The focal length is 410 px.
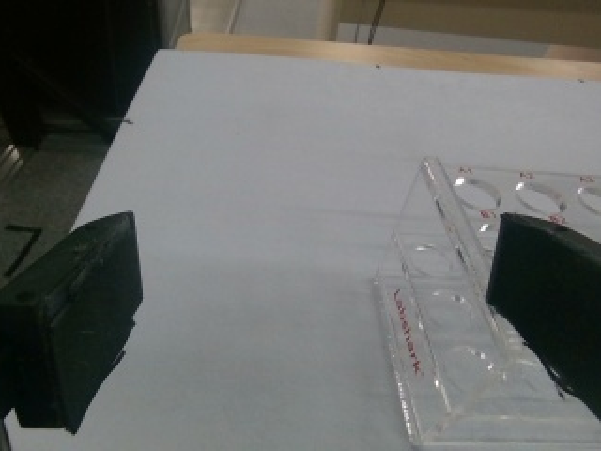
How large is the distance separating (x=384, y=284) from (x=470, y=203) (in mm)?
70

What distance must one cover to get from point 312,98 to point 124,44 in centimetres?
113.0

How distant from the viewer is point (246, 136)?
279 millimetres

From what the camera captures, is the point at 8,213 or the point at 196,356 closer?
the point at 196,356

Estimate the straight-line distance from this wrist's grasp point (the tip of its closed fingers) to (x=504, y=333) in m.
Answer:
0.052

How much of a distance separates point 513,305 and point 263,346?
0.107m

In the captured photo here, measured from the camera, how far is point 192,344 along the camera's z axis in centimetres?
16.7

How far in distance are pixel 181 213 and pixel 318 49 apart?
0.999ft

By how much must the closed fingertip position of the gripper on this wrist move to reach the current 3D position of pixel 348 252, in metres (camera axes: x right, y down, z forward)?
(0.023, 0.012, 0.104)

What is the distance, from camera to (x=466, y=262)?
0.123m

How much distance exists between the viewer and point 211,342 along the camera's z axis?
169mm

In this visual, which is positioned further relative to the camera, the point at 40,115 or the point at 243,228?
the point at 40,115

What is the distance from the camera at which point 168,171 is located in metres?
0.242

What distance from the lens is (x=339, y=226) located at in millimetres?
229

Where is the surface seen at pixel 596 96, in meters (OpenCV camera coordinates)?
(0.267, -0.117, 0.387)

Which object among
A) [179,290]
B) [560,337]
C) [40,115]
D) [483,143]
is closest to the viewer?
[560,337]

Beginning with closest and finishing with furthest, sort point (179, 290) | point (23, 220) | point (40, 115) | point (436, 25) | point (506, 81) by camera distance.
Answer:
point (179, 290)
point (506, 81)
point (23, 220)
point (40, 115)
point (436, 25)

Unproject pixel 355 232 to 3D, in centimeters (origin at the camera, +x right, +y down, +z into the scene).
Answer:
(3.0, 0.4, 22.7)

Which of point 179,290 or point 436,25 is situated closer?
point 179,290

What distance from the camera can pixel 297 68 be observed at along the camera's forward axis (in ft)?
1.188

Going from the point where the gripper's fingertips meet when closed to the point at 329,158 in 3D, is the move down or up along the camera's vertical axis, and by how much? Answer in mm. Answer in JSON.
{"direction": "up", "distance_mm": 46}

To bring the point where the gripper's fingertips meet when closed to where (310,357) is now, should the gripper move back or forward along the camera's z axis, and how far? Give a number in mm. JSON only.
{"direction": "forward", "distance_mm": 59}

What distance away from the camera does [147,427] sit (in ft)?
0.468

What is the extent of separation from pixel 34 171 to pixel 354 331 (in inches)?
54.12

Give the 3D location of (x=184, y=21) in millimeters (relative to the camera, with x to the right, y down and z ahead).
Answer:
(-490, -864, 1690)

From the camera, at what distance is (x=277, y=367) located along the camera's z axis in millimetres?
166

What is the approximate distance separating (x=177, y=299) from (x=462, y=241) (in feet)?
0.399
